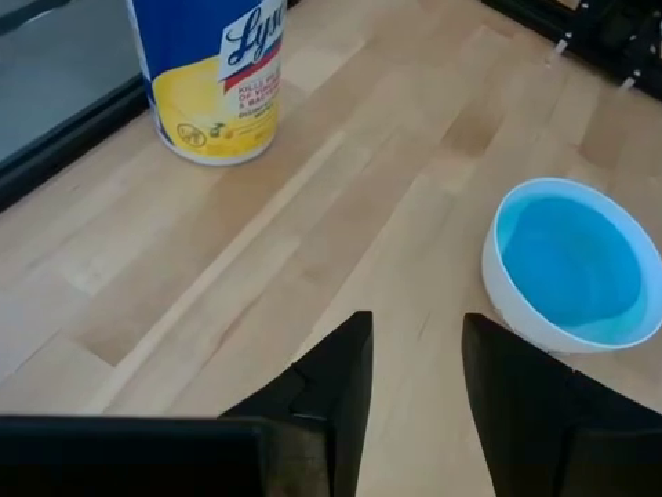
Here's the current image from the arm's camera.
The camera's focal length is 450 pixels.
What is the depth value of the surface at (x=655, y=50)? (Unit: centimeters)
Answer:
The surface at (x=655, y=50) sits about 56.8 cm away.
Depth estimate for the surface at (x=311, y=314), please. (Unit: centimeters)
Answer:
Around 34.5 cm.
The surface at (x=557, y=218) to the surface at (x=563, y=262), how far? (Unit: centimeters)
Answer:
Around 4.2 cm.
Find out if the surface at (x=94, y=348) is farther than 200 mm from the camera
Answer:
Yep
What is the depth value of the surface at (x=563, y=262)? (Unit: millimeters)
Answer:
About 394 mm from the camera.
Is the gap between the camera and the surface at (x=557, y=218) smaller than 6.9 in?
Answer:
Nope
